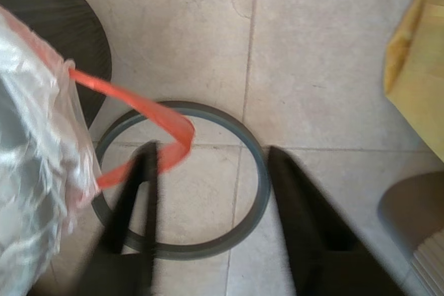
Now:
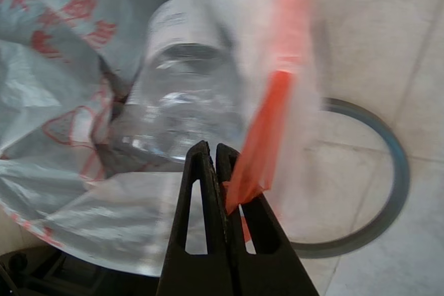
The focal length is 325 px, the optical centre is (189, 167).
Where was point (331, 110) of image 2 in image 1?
[181, 113]
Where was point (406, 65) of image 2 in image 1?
[239, 61]
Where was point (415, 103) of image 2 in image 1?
[256, 96]
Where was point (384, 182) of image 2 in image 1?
[250, 175]
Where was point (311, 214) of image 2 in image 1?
[192, 215]
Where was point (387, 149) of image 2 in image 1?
[244, 142]
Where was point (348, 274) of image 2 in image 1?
[241, 265]
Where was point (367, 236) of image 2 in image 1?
[248, 227]
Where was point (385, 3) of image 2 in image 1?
[203, 2]
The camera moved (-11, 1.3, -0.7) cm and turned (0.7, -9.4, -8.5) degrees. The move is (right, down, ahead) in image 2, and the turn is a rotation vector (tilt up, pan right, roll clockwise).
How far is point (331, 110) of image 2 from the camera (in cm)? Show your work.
Match in image 1: (181, 113)
Lens distortion: small
Without the rotation = (181, 113) rotated by (-0.7, 9.4, 8.5) degrees = (242, 120)
Parallax in x = 242 - 331 = -89 px
Pixels from centre = 242 - 189 = 53 px
Depth = (focal length · move right - pixels from centre · move ahead) / parallax = (325 · (-11) - 53 · (-0.7)) / (-89) = (-3575 - (-37.1)) / (-89) = -3537.9 / (-89) = 39.8 cm
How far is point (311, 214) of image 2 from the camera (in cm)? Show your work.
Match in image 1: (192, 215)
Lens distortion: small
Without the rotation = (192, 215) rotated by (-0.7, 9.4, 8.5) degrees = (238, 224)
Parallax in x = 238 - 311 = -73 px
Pixels from centre = 238 - 189 = 49 px
Depth = (focal length · move right - pixels from centre · move ahead) / parallax = (325 · (-11) - 49 · (-0.7)) / (-73) = (-3575 - (-34.3)) / (-73) = -3540.7 / (-73) = 48.5 cm
